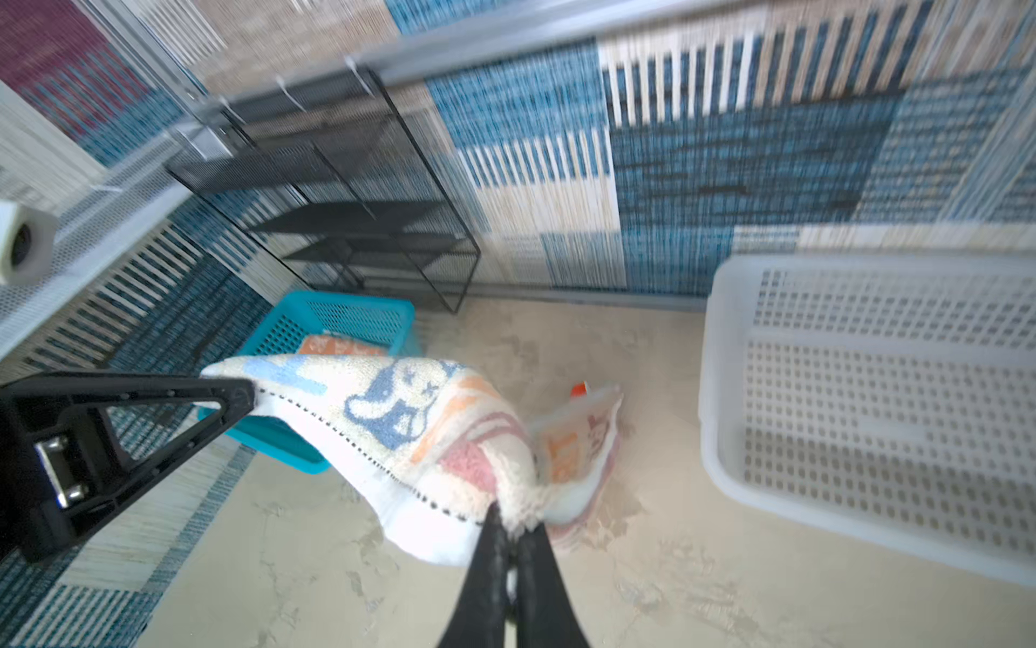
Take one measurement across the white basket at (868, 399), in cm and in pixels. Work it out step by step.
Physical span ≈ 26.7 cm
Edges: (867, 256), (867, 540)
Apparent span = 540 - 256 = 284 px
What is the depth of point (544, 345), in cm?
59.3
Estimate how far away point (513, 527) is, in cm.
8.3
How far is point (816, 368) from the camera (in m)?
0.439
